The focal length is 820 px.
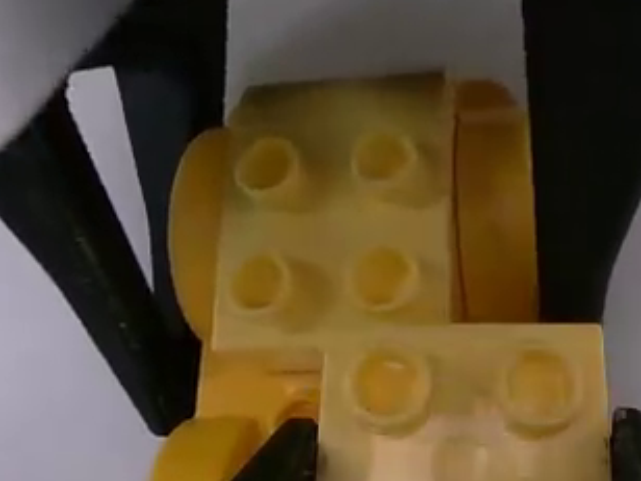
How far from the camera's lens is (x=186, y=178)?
12.0 centimetres

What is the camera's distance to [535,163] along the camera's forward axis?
0.091 m

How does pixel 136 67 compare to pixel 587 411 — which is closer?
pixel 587 411

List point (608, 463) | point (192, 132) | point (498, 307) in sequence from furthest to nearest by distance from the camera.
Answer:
1. point (192, 132)
2. point (498, 307)
3. point (608, 463)

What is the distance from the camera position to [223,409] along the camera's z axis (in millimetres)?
117

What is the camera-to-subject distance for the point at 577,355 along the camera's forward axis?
89 millimetres

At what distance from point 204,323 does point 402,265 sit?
3.1 centimetres

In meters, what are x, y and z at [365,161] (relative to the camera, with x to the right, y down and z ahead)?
(0.006, -0.011, 0.110)

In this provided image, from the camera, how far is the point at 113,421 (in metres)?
0.154

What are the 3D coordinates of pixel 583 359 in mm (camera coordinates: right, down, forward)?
(29, 13, 89)

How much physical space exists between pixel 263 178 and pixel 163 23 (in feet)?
0.089

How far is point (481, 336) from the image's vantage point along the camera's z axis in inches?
3.63

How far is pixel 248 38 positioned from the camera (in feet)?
0.568

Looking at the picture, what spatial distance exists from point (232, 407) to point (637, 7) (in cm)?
7.5

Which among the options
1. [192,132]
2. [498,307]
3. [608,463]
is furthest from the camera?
[192,132]

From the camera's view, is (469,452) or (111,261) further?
(111,261)

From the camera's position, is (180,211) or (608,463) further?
(180,211)

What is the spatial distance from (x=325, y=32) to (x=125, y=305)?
0.074 metres

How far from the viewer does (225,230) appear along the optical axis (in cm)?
11.5

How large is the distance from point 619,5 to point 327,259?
0.167ft

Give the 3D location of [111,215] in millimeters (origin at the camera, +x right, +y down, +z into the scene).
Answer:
(-28, -4, 118)

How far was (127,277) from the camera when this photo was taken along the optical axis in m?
0.123
